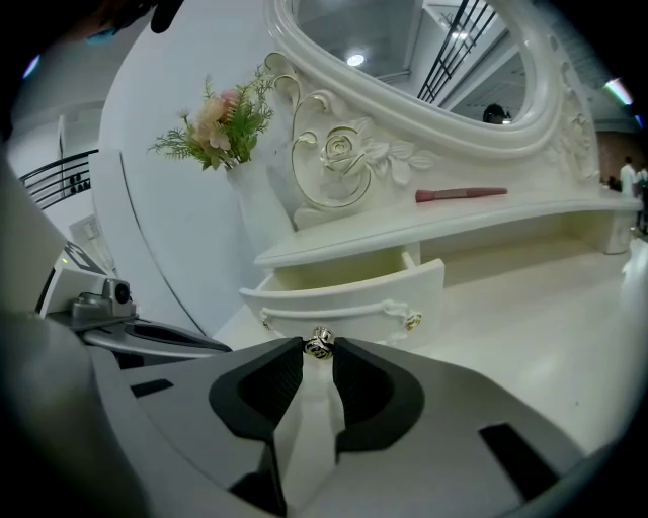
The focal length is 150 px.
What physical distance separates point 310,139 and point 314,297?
232 millimetres

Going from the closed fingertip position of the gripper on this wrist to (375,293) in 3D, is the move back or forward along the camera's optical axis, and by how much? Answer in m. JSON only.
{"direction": "back", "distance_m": 0.019}

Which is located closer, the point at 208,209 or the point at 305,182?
the point at 305,182

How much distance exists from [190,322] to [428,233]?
1.354 meters

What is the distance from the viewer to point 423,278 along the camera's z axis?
8.1 centimetres

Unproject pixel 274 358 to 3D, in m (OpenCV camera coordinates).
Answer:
(-0.026, 0.053, 0.074)

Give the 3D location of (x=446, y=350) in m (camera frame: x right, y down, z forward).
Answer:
(0.101, 0.072, 0.094)

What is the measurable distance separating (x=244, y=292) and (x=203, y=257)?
1.626 ft

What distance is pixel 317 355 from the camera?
0.333ft

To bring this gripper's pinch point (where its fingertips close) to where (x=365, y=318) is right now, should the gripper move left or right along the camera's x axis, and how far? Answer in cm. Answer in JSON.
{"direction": "right", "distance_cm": 3.5}

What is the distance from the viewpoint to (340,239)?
133 millimetres

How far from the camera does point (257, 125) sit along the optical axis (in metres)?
0.174

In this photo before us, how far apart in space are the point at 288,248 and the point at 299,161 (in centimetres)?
15.0

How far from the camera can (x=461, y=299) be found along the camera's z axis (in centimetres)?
12.7

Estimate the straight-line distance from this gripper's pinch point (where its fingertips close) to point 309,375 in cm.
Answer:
5.0

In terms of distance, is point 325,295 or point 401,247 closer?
point 325,295

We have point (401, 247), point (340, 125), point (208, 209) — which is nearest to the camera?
point (401, 247)

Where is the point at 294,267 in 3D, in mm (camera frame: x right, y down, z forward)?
(-32, 6, 173)

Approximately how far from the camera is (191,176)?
1.074 feet

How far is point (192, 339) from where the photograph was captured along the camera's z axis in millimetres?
93

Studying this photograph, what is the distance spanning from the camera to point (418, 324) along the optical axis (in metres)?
0.093

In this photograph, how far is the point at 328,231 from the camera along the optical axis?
18.8 centimetres

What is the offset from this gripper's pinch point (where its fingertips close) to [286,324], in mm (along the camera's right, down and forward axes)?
(-23, -1, 15)

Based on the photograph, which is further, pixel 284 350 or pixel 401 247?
pixel 401 247

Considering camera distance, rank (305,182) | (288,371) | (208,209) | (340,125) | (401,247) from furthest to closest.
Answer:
1. (208,209)
2. (305,182)
3. (340,125)
4. (401,247)
5. (288,371)

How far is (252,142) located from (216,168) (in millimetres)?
81

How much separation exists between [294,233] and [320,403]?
24.5 cm
